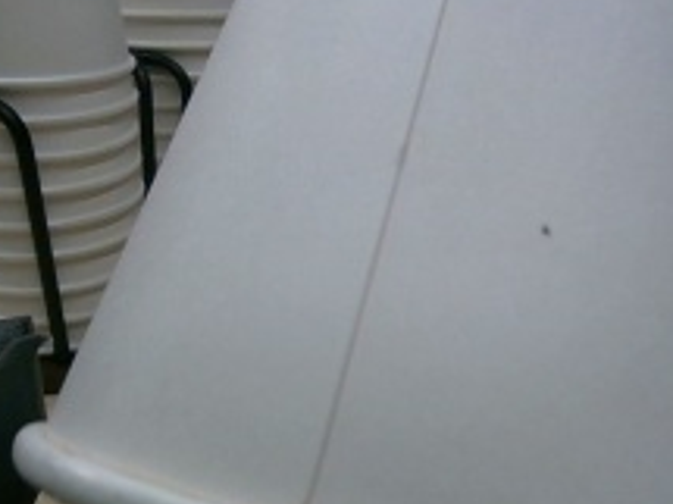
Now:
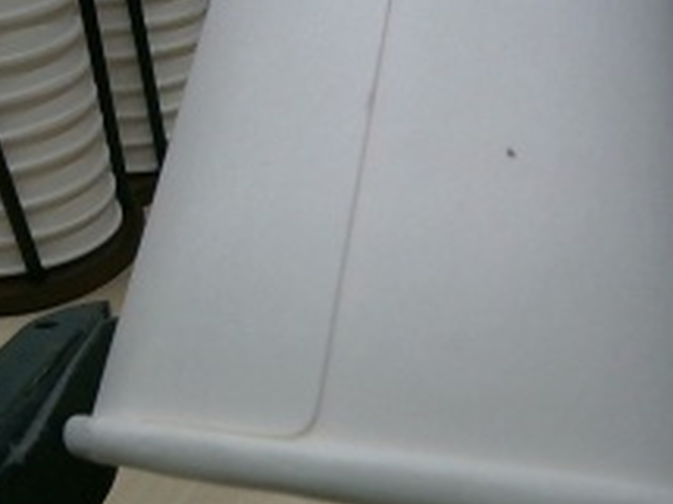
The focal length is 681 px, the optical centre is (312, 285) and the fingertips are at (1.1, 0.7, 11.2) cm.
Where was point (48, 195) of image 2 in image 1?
[86, 282]
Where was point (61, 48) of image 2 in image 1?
[117, 148]
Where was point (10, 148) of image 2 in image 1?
[57, 235]
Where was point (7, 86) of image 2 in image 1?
[64, 178]
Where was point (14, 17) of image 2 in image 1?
[79, 117]
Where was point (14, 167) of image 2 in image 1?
[57, 253]
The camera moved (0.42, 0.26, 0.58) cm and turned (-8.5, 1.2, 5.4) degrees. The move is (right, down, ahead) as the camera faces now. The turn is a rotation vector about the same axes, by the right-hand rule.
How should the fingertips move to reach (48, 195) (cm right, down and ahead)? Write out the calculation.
Match in image 1: (86, 282)
Lens distortion: small
Corrected for the turn = (86, 282) rotated by (8.5, -1.2, -5.4) degrees = (64, 202)
Parallax in x = 64 - 48 = 16 px
Pixels from centre = 64 - 312 = -248 px
Depth = (focal length · move right - pixels from centre · move ahead) / parallax = (681 · 0.42 - (-248) · 0.58) / 16 = (286.02 - (-143.84)) / 16 = 429.86 / 16 = 26.9 cm
Right of the camera = (x - centre x) · depth / focal length = (48 - 312) · 26.9 / 681 = -10.4 cm
Down from the camera = (y - centre y) · depth / focal length = (195 - 285) · 26.9 / 681 = -3.6 cm
Offset = (right, down, depth) - fingertips = (-10.4, -3.6, 26.9) - (1.1, 0.7, 11.2) = (-11.5, -4.3, 15.7) cm
If I closed now, would that point be between the fingertips? no
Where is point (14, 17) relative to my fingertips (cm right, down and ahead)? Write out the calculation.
Match in image 1: (79, 117)
Lens distortion: small, but the parallax is too slight for a reliable depth
Estimated depth ≈ 22.7 cm
Right of the camera ≈ -10.1 cm
Down from the camera ≈ -9.0 cm
Offset = (right, down, depth) - fingertips = (-10.1, -9.0, 22.7) - (1.1, 0.7, 11.2) = (-11.2, -9.7, 11.5) cm
If I closed now, would that point be between the fingertips? no
